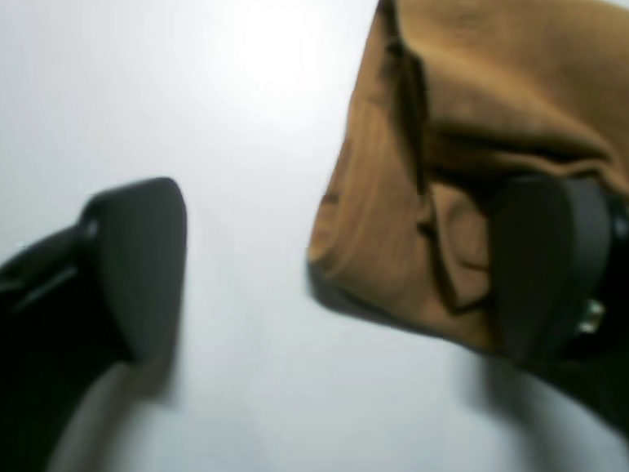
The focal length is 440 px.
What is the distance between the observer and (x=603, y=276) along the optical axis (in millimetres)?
63

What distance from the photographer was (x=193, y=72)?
11.3cm

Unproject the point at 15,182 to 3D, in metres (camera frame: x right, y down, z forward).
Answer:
(-0.072, -0.013, 0.113)

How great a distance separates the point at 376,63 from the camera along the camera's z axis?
98mm

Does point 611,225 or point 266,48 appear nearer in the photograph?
point 611,225

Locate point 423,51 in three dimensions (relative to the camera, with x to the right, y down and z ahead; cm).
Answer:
(2.2, -3.7, 8.7)

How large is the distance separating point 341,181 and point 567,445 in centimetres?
9.0

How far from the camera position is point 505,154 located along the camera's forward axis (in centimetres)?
8.8

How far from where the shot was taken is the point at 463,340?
10.3 cm

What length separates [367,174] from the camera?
0.309ft

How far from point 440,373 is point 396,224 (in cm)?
4.4

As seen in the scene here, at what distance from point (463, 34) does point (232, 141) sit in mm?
59

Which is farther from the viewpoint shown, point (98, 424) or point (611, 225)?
point (98, 424)

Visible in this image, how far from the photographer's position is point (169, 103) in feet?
0.37

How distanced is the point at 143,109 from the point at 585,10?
0.334 feet

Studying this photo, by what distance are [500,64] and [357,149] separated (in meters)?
0.03

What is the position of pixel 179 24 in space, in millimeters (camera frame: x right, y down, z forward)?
(-33, -53, 113)

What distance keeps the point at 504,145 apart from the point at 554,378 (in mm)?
64

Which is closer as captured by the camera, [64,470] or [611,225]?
[611,225]

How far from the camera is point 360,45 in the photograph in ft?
0.37

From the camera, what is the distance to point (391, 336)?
112 mm
